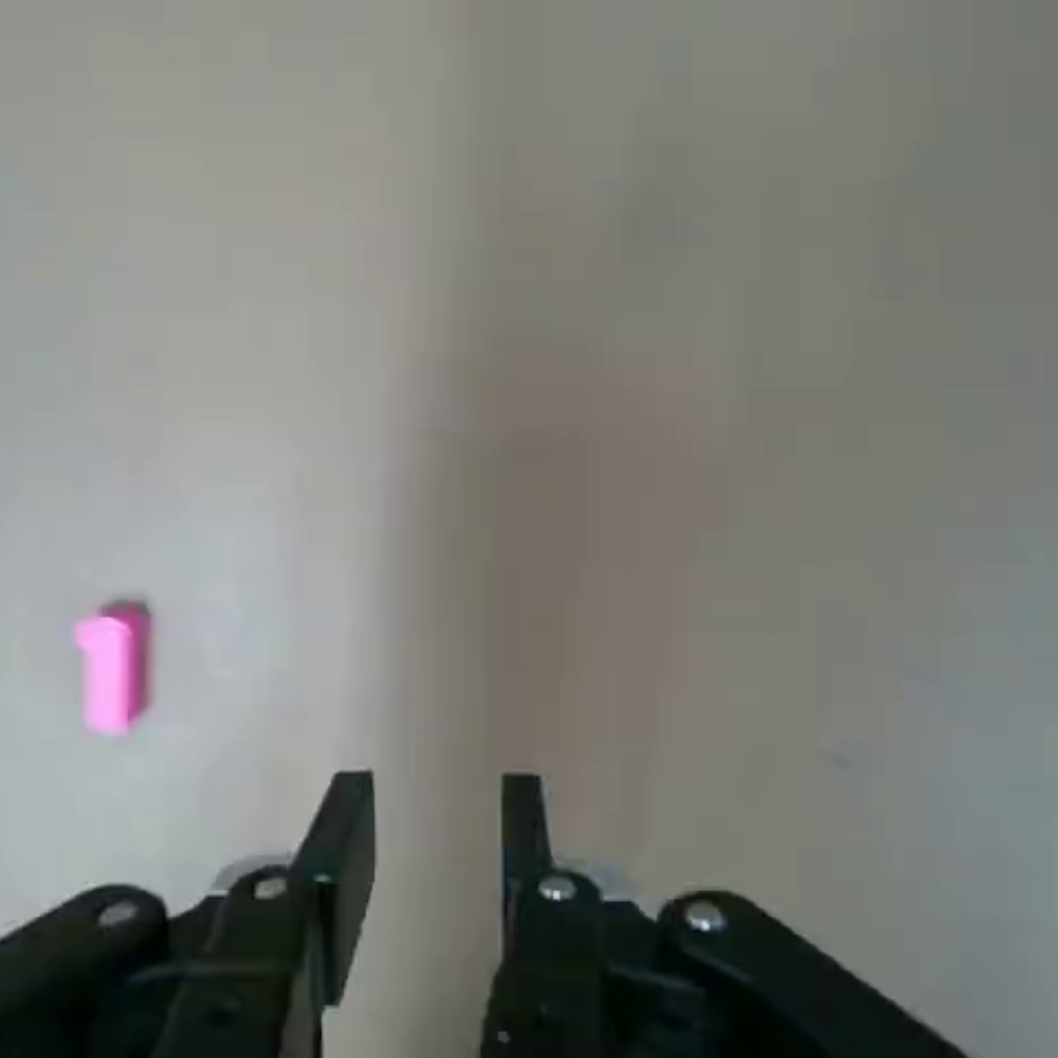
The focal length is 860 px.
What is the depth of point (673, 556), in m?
0.26
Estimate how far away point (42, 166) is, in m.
0.25
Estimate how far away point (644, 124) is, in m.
0.24
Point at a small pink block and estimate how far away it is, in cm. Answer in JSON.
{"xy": [111, 666], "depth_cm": 26.5}
